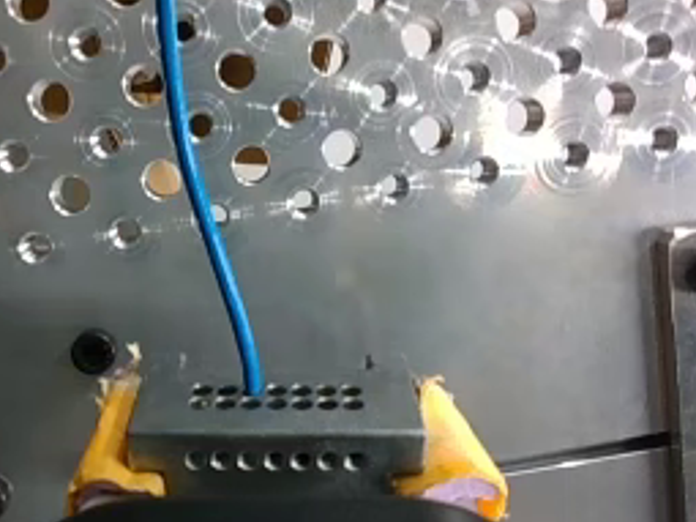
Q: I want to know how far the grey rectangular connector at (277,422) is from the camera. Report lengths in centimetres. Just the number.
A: 12.4
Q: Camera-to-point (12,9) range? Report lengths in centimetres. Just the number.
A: 16.7
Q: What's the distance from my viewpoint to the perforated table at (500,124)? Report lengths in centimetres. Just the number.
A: 18.6
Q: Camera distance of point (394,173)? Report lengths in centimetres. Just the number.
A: 18.5
